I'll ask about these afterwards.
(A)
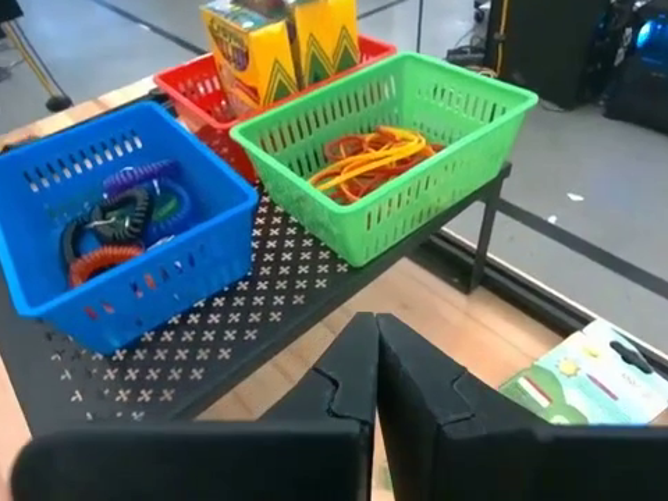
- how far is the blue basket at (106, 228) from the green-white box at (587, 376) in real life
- A string stretched from the green-white box at (587, 376) to the blue basket at (106, 228) would measure 1.1 feet.
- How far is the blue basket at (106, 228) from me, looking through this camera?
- Looking through the camera, the blue basket at (106, 228) is about 0.9 feet away.
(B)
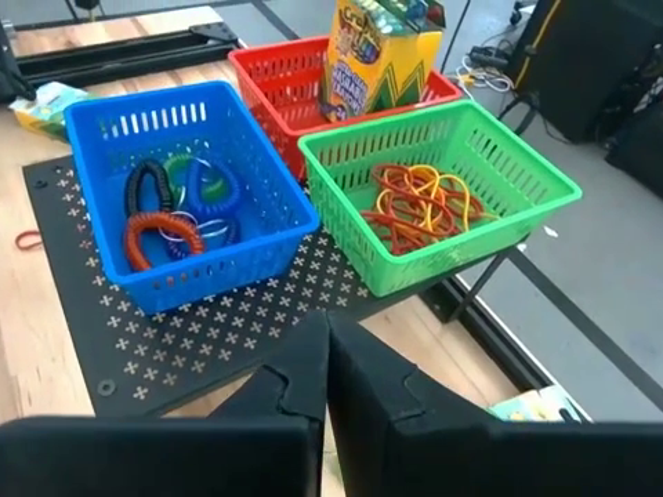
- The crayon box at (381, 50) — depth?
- The crayon box at (381, 50) lies at roughly 1.0 feet from the camera.
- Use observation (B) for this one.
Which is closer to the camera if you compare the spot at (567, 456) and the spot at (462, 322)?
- Depth-wise, of the spot at (567, 456) and the spot at (462, 322), the nearer is the spot at (567, 456).
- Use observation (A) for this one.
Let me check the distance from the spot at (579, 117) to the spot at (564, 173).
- The distance separating the spot at (579, 117) and the spot at (564, 173) is roughly 1.6 feet.
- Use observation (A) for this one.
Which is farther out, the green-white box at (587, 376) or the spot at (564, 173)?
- Looking at the green-white box at (587, 376) and the spot at (564, 173), the one further back is the spot at (564, 173).
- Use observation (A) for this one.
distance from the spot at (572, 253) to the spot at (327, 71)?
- A straight line from the spot at (572, 253) to the spot at (327, 71) would be 4.8 feet long.
